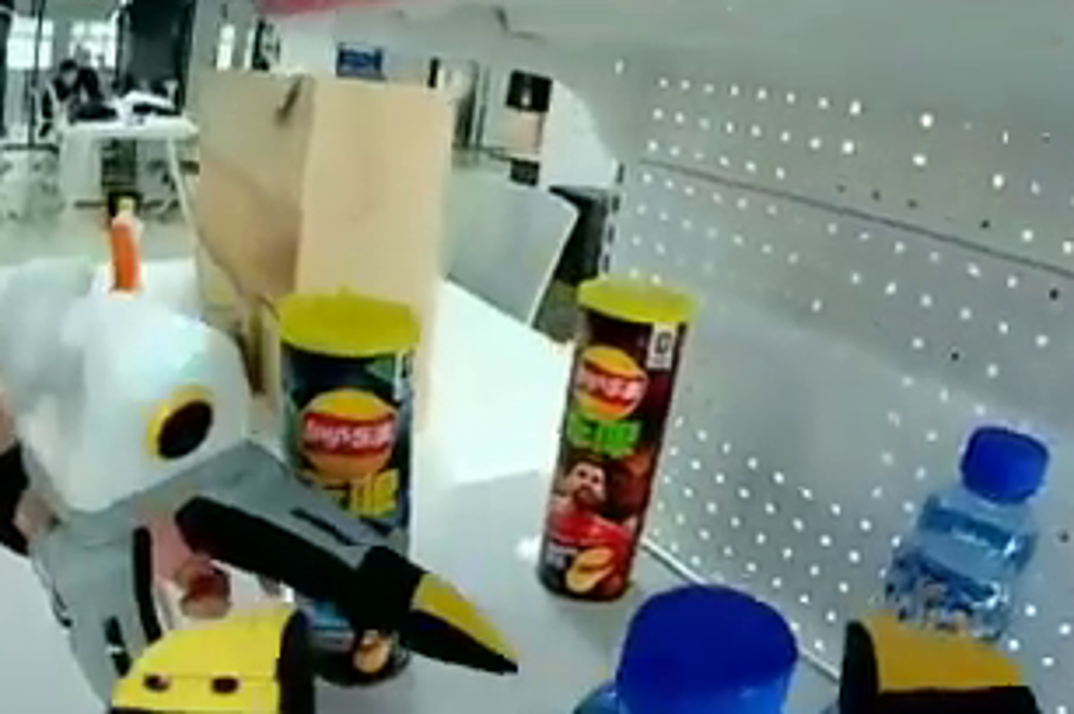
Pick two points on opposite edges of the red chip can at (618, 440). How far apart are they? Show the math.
Physical span ~ 6.2 cm
Edge pixels: (561, 431), (661, 447)
Span in pixels = sqrt((661 - 561)**2 + (447 - 431)**2) = 101 px
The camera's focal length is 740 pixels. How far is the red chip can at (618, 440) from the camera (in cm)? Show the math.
Depth = focal length * physical span / span in pixels = 740 * 6.2 / 101 = 45.4 cm
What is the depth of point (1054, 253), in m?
0.330
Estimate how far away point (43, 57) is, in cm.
529.7
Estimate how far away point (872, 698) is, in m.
0.077
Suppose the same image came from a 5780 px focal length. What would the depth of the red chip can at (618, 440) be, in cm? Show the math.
Depth = focal length * physical span / span in pixels = 5780 * 6.2 / 101 = 354.8 cm
